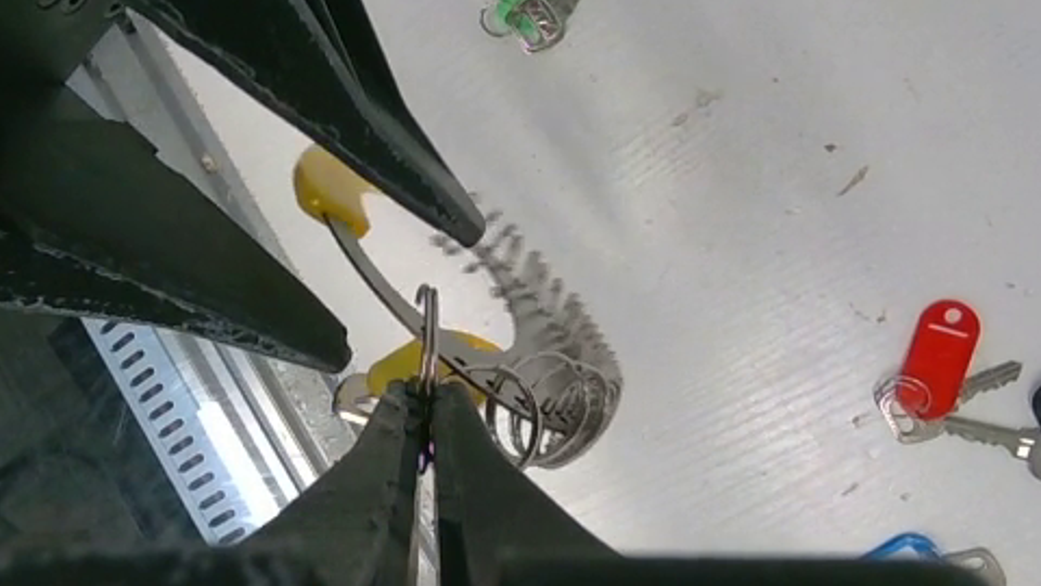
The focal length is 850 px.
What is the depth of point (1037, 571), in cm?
33.3
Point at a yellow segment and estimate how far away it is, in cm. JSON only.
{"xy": [402, 365], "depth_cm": 15.3}
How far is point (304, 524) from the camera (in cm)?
8.3
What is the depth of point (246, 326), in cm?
14.8
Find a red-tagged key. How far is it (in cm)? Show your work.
Position in the image: (946, 333)
Edge pixels: (919, 417), (958, 302)
Size in pixels = sqrt((958 - 919)^2 + (417 - 302)^2) = 121 px
Physical size: about 4.8 cm
Distance from the camera = focal length * physical size / size in pixels = 850 * 4.8 / 121 = 33.7 cm
